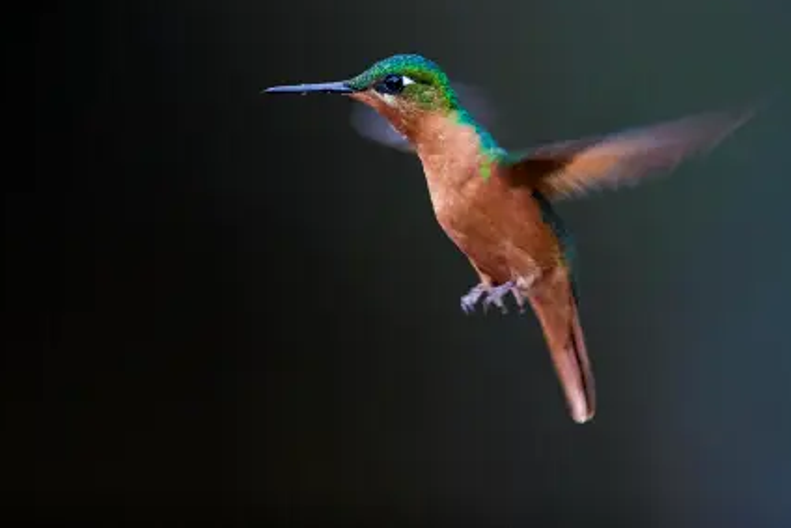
the hummingbird at pixel (517, 193) length estimate = 10.4 centimetres
